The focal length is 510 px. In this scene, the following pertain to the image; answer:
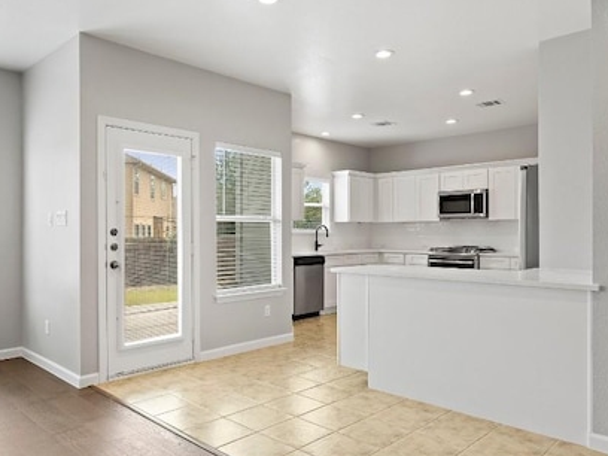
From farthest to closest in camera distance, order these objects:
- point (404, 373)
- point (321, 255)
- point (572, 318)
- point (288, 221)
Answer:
point (321, 255) > point (288, 221) > point (404, 373) > point (572, 318)

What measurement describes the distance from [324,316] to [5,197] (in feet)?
14.1

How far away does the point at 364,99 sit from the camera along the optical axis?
5773 mm

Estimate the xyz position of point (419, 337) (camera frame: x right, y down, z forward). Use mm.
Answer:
(800, 761, 3542)

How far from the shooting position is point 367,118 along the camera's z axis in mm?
6713

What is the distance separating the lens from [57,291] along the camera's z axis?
4.21 metres

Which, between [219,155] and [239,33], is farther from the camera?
[219,155]

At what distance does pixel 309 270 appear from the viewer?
7.15 m

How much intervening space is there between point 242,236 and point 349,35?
2.18 metres

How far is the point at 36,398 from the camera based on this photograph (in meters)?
3.64

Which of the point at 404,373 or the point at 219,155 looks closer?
the point at 404,373

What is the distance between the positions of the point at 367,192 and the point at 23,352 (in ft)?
17.8

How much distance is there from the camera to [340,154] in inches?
332

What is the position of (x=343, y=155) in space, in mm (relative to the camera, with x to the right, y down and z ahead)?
(650, -1194, 8495)

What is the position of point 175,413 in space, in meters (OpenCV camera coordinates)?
(-0.86, 1.23, 3.35)

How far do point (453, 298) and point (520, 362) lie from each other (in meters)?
0.55

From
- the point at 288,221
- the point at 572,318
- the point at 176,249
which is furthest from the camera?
the point at 288,221

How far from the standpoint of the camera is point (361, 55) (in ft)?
14.4

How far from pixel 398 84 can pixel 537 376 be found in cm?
326

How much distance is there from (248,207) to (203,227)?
2.07 ft

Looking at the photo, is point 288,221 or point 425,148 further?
point 425,148

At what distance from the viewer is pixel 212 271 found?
477 centimetres

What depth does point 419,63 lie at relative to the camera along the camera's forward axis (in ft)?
15.1
